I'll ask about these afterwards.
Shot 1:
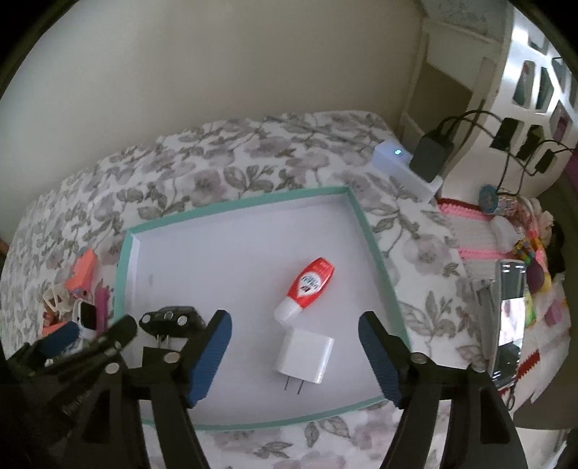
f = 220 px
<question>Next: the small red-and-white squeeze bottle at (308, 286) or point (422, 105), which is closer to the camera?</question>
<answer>small red-and-white squeeze bottle at (308, 286)</answer>
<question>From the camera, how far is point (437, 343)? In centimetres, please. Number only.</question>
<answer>19.9</answer>
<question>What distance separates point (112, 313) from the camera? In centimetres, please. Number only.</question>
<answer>21.5</answer>
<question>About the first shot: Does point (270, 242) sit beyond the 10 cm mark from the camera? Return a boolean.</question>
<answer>true</answer>
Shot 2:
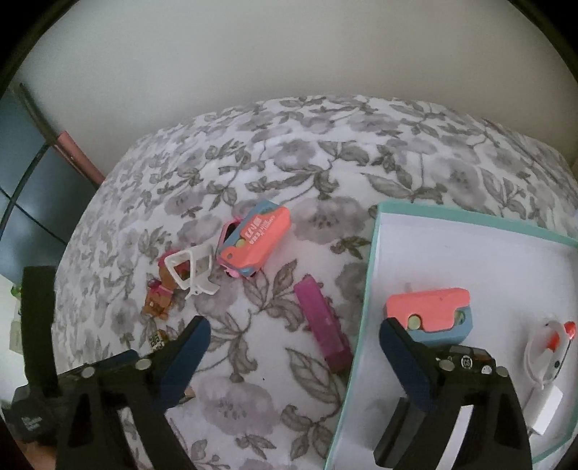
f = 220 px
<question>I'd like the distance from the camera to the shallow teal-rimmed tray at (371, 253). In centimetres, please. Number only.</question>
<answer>15.8</answer>
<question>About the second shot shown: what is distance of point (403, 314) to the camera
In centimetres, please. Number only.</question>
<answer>14.1</answer>
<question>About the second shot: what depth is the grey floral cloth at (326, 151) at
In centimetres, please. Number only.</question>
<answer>25.6</answer>
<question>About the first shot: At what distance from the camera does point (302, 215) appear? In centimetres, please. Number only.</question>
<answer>27.3</answer>
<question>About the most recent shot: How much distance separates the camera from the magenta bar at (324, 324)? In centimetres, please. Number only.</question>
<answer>17.2</answer>
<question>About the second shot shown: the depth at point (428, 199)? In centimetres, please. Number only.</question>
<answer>19.8</answer>
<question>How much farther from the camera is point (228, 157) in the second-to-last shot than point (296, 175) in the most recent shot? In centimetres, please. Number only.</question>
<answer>7.7</answer>
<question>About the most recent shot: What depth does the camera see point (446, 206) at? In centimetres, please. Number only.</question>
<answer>19.0</answer>
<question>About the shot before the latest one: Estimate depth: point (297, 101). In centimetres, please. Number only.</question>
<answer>41.6</answer>
